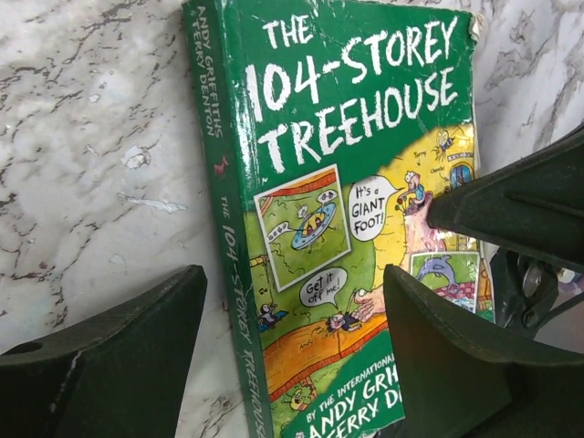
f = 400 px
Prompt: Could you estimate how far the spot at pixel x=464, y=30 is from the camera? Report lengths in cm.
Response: 18.1 cm.

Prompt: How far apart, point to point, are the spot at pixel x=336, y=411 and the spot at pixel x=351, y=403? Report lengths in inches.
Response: 0.4 in.

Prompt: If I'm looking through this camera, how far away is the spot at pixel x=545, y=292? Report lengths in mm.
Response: 339 mm.

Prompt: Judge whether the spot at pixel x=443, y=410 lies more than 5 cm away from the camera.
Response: Yep.

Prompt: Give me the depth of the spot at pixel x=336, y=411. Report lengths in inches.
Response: 7.1 in.

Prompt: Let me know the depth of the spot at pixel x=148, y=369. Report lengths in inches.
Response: 3.8 in.

